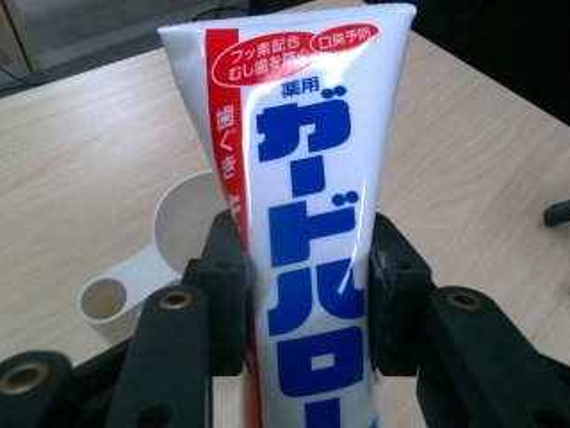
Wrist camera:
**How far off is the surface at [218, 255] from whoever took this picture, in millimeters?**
Depth: 79mm.

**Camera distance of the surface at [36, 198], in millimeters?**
Maybe 301mm.

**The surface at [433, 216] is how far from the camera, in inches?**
It's about 14.2in away.

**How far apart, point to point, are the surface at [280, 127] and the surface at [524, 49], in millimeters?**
Around 792mm, point to point.

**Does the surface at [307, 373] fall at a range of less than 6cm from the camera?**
no

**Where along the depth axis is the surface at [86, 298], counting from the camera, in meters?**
Depth: 0.169m.

